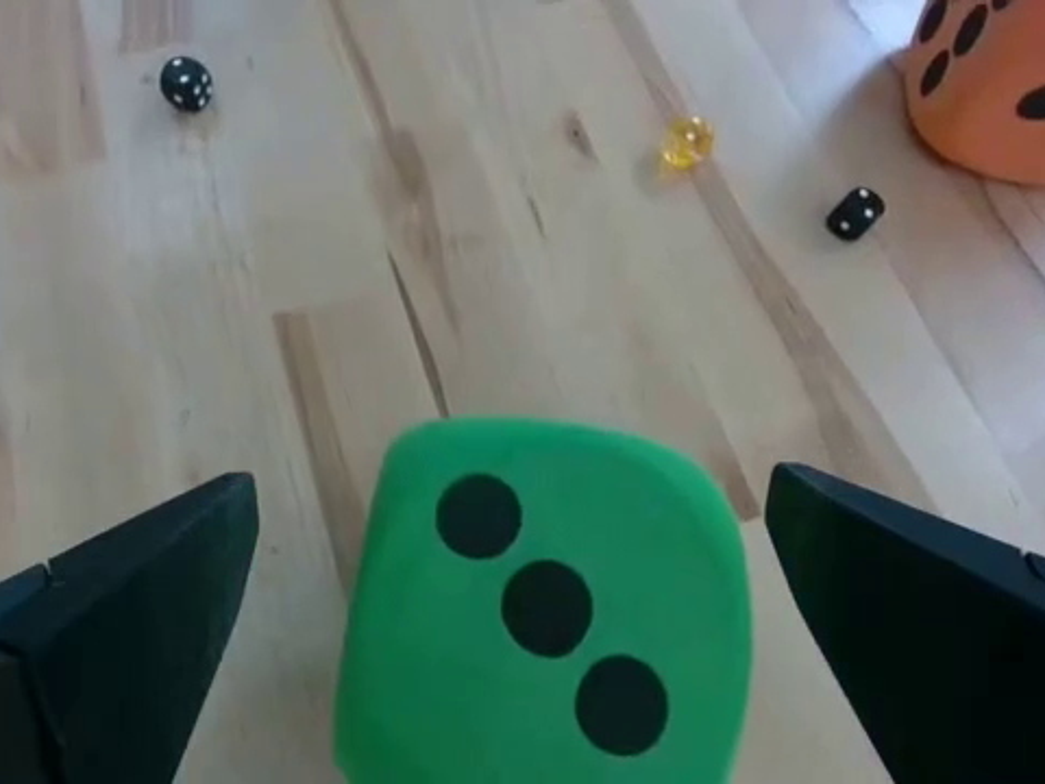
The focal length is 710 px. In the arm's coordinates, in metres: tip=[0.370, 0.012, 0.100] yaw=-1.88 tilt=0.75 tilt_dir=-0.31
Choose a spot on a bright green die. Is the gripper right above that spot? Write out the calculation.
Bright green die: pixel (545, 665)
Where the gripper would land: (516, 545)
Error right in the picture ≈ 0.005 m
Error up in the picture ≈ -0.022 m
Picture right, in the arm's axes = (cos(yaw), sin(yaw)) = (cos(-1.88), sin(-1.88)) = (-0.304, -0.953)
Picture up, in the arm's axes = (-sin(yaw), cos(yaw)) = (0.953, -0.304)
Move = error right × picture right + error up × picture up = 0.005 × (-0.304, -0.953) + (-0.022) × (0.953, -0.304) = (-0.022, 0.002) m
Goal = tip + move = (0.370, 0.012) + (-0.022, 0.002) = (0.348, 0.014) m
Distance to move = √((-0.022)² + 0.002²) = 0.022 m
Lined up (within 0.02 m)? 0.022 ≥ 0.02, so no
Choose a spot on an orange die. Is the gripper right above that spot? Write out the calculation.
Orange die: pixel (1035, 72)
Where the gripper would land: (516, 545)
Error right in the picture ≈ 0.177 m
Error up in the picture ≈ 0.159 m
Picture right, in the arm's axes = (cos(yaw), sin(yaw)) = (cos(-1.88), sin(-1.88)) = (-0.304, -0.953)
Picture up, in the arm's axes = (-sin(yaw), cos(yaw)) = (0.953, -0.304)
Move = error right × picture right + error up × picture up = 0.177 × (-0.304, -0.953) + 0.159 × (0.953, -0.304) = (0.098, -0.217) m
Goal = tip + move = (0.370, 0.012) + (0.098, -0.217) = (0.468, -0.205) m
Distance to move = √(0.098² + (-0.217)²) = 0.238 m
Lined up (within 0.02 m)? 0.238 ≥ 0.02, so no
